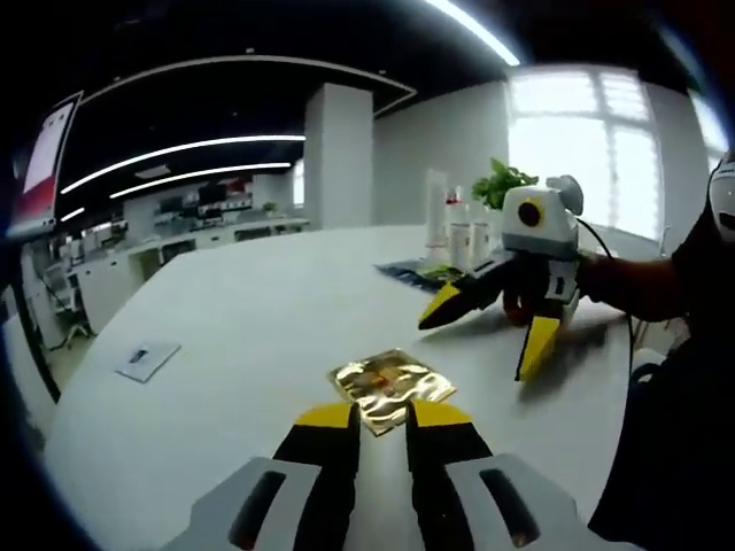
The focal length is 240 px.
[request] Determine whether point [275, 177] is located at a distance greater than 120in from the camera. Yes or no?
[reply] yes
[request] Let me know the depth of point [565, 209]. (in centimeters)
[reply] roughly 16.4cm
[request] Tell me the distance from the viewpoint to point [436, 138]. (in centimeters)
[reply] roughly 276.9cm
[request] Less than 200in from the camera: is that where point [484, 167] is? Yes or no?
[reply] yes
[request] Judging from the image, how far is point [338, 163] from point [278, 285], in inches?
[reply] roughly 107.1in
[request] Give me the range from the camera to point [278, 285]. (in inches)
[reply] roughly 13.8in
